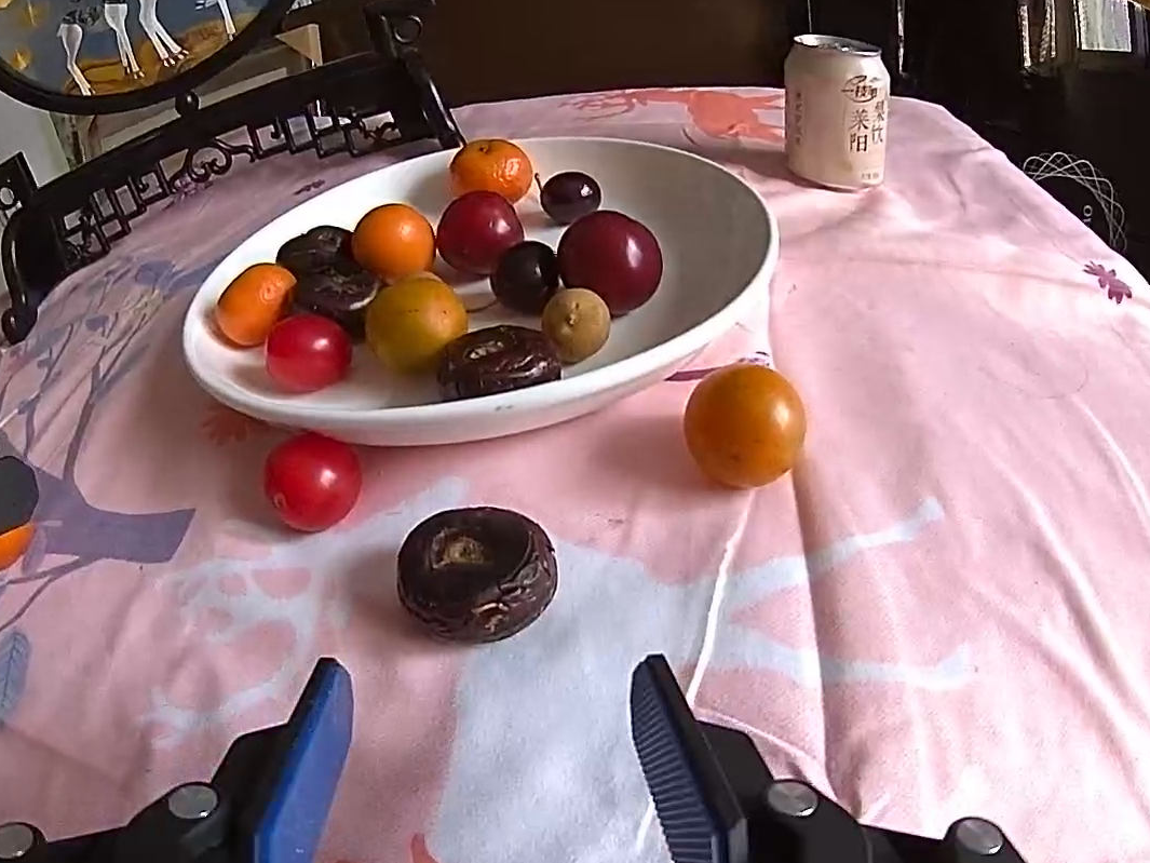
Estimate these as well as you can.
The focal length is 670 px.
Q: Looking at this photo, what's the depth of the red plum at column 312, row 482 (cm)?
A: 19.8
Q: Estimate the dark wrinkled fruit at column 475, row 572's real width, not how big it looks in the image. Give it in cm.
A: 4.1
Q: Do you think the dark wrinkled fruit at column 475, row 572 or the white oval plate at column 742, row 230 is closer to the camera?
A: dark wrinkled fruit
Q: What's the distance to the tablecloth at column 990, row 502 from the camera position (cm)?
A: 16.4
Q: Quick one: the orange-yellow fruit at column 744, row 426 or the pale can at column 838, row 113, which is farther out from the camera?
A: pale can
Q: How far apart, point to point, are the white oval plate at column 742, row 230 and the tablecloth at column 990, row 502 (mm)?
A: 149
